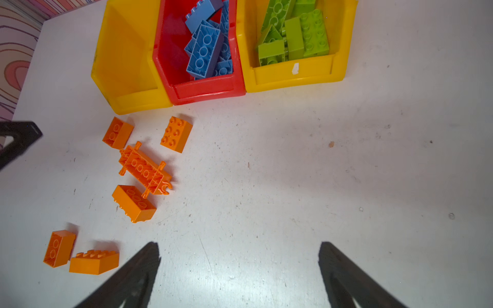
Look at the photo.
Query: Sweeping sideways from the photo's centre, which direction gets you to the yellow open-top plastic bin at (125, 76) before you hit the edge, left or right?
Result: left
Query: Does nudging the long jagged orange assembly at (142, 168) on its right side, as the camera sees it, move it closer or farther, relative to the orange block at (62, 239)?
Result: closer
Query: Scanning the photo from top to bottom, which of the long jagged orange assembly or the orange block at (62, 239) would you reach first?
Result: the long jagged orange assembly
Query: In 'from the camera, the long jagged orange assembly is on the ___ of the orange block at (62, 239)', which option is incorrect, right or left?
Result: left
